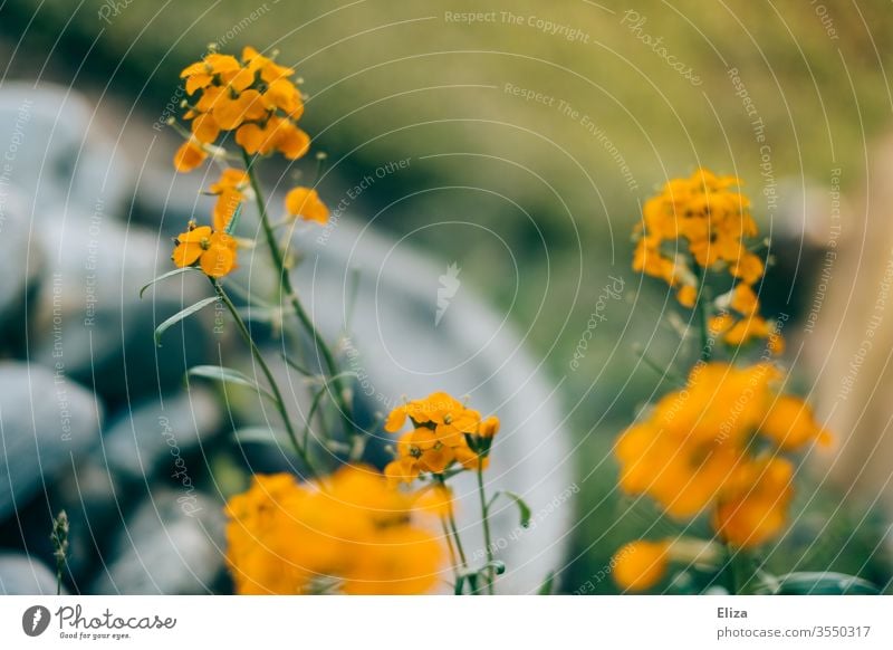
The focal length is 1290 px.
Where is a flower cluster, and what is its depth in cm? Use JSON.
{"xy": [256, 130], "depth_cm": 36.6}
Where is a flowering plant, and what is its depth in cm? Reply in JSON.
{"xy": [348, 489], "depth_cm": 40.3}
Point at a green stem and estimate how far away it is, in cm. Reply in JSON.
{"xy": [296, 302], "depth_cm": 37.3}
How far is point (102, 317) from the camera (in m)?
0.46
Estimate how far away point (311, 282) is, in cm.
48.5
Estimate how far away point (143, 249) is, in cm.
47.7
